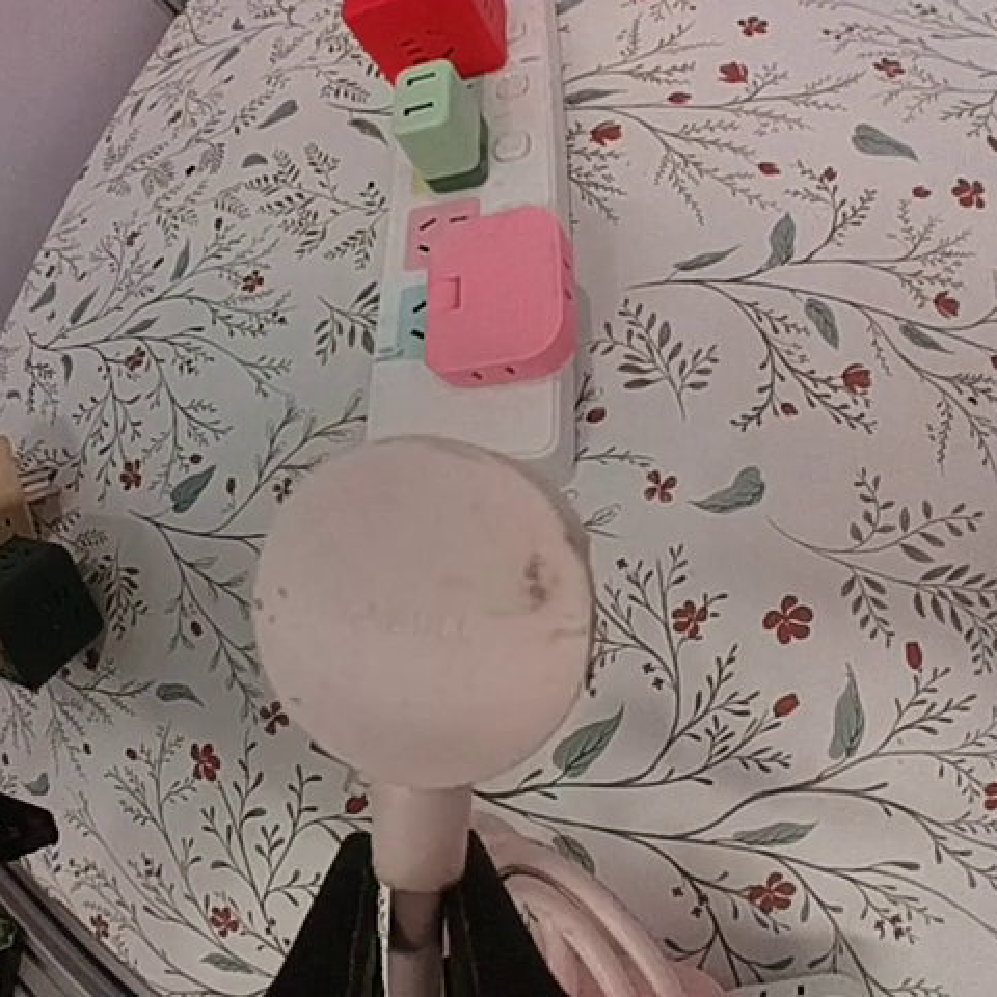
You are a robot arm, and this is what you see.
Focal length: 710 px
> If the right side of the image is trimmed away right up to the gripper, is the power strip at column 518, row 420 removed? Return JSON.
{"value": "yes"}
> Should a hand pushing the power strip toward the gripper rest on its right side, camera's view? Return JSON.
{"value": "yes"}
